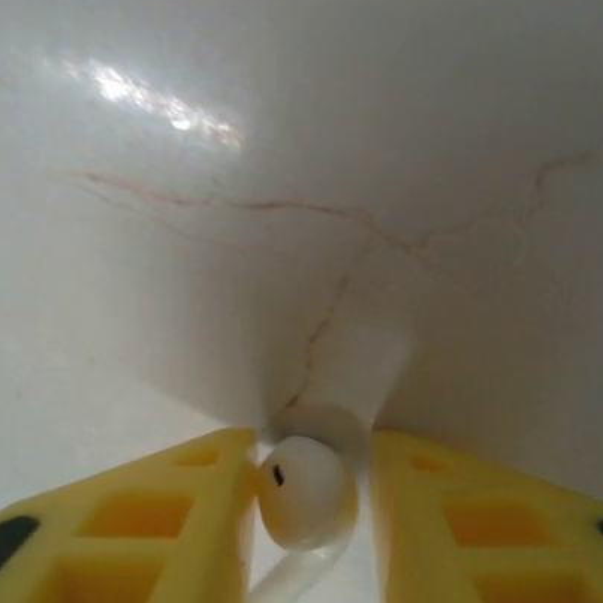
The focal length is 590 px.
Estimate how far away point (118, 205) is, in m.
0.077
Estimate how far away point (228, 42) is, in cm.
6.1
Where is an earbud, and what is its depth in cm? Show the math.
Position in the image: (304, 484)
Edges: (295, 436), (317, 546)
Size in pixels = √((317 - 295)² + (546 - 436)²) = 112 px
Physical size ≈ 1.6 cm
Distance from the camera = focal length · physical size / size in pixels = 590 · 1.6 / 112 = 8.4 cm
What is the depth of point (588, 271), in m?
0.066
